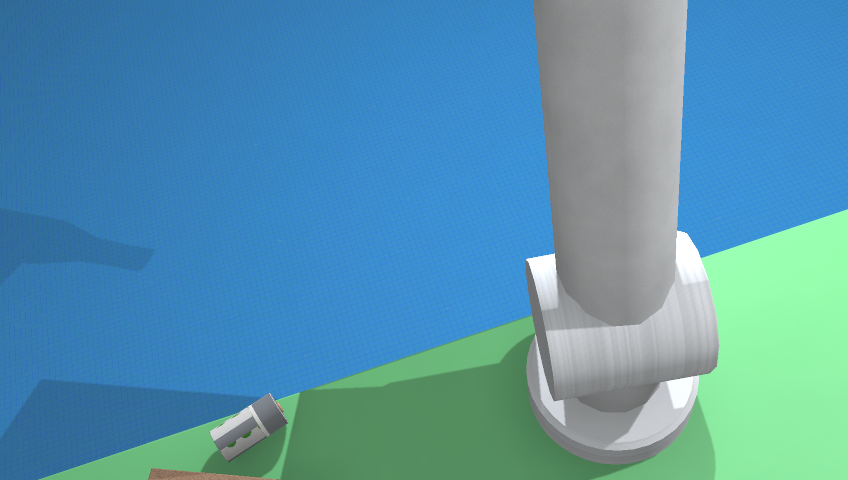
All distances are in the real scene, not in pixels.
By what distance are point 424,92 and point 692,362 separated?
4.045 ft

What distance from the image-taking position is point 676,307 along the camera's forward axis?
487 millimetres

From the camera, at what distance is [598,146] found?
0.41 meters

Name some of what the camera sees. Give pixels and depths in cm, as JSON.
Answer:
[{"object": "battery", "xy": [248, 427], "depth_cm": 61.5}]

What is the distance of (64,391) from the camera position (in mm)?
1416

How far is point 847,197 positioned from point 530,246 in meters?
0.52

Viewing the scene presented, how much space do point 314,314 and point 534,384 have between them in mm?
877

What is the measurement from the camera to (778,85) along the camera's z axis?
1562mm

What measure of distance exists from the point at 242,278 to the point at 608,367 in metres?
1.08

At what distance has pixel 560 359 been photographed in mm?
492

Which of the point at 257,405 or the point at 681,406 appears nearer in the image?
the point at 681,406

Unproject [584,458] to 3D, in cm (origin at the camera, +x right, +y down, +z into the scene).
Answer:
(10.9, 14.8, 58.9)

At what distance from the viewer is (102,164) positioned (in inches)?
66.24

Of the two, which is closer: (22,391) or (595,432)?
(595,432)

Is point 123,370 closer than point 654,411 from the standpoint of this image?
No

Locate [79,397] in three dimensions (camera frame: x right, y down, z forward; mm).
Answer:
(-557, 254, 1406)

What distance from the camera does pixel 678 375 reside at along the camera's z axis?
1.681 ft

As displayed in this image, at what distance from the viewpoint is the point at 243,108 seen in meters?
1.71
